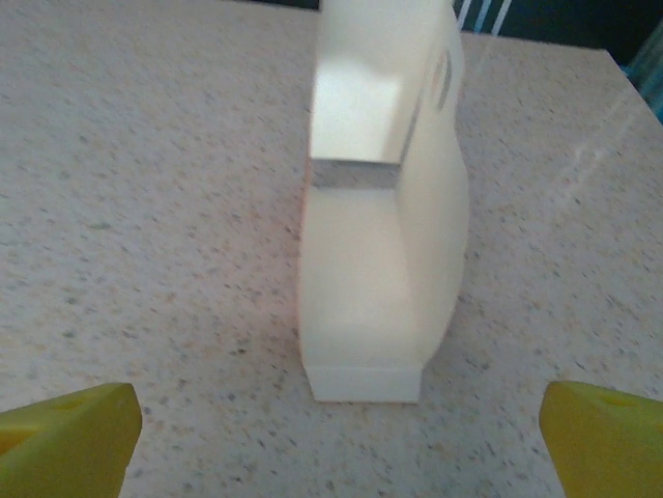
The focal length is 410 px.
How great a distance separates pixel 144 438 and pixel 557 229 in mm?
246

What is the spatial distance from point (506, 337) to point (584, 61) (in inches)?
13.25

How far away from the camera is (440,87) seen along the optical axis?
0.163 m

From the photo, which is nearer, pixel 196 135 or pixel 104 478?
pixel 104 478

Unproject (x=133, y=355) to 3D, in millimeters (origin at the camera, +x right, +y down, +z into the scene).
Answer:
(-86, 44, 173)

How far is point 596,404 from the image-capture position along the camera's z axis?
0.250 feet

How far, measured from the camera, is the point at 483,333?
0.199 m

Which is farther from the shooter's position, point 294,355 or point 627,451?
point 294,355

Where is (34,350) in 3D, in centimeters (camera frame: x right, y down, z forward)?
(-12.6, 4.1, 16.9)

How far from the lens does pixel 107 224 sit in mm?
211

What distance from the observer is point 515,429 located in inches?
6.81

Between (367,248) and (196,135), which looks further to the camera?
(196,135)

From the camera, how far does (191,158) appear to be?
0.815 ft

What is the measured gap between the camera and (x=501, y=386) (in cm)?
18.4

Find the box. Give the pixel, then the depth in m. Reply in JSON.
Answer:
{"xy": [378, 239], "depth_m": 0.224}

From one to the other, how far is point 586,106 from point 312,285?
300mm

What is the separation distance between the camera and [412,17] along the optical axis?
16.8cm

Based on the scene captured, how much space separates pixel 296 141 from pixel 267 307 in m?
0.125
